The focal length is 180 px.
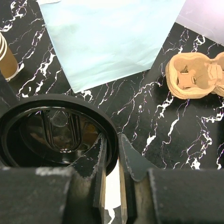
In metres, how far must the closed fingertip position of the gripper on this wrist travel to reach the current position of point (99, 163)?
0.060

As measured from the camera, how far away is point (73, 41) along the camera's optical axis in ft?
0.883

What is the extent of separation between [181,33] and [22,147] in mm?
528

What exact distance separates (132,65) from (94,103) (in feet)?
0.420

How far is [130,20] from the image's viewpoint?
260 millimetres

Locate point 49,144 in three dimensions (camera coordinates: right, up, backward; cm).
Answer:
(-5.1, -2.6, -14.9)

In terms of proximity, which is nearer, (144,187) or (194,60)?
(144,187)

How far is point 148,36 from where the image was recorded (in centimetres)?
31.9

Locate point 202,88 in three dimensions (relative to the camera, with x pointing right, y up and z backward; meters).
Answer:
(0.211, 0.055, -0.421)

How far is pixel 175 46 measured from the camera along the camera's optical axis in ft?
1.667

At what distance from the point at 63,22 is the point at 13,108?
157 millimetres

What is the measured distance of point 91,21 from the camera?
9.37 inches

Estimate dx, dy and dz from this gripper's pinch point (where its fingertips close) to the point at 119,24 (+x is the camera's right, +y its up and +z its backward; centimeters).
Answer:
(1.0, 14.5, -11.2)

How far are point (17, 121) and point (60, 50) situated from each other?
0.186 meters

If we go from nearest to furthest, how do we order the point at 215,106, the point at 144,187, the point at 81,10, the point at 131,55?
the point at 144,187, the point at 81,10, the point at 131,55, the point at 215,106

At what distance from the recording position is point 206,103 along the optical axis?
47.0 cm

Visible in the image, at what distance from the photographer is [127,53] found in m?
0.353

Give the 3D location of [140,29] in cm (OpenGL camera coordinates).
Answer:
(4.5, 13.1, -28.8)

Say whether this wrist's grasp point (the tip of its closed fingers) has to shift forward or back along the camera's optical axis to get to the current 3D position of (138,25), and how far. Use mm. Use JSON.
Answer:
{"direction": "forward", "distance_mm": 129}

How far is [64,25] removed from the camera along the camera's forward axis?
0.233 m

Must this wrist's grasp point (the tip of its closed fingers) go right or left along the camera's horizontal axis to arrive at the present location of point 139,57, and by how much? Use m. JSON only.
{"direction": "right", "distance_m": 0.057}

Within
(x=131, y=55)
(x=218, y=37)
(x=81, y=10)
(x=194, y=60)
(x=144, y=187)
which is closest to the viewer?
(x=144, y=187)

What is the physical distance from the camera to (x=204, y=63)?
429 mm

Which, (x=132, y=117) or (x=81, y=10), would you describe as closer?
(x=81, y=10)

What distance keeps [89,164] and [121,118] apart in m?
0.364

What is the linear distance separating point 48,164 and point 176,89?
329 mm

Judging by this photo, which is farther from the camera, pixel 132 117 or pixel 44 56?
pixel 44 56
